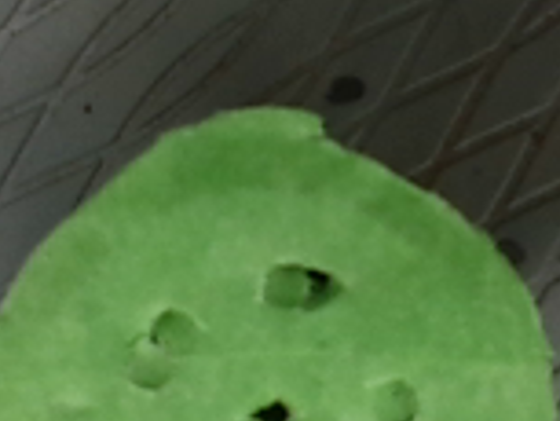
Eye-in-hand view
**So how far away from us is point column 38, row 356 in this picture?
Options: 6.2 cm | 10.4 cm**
10.4 cm

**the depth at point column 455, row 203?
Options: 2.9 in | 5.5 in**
5.5 in

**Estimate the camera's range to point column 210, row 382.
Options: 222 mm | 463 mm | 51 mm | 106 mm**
106 mm

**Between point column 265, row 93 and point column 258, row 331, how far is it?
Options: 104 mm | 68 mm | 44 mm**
44 mm

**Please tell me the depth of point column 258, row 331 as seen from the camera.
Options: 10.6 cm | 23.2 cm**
10.6 cm

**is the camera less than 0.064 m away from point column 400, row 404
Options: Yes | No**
No

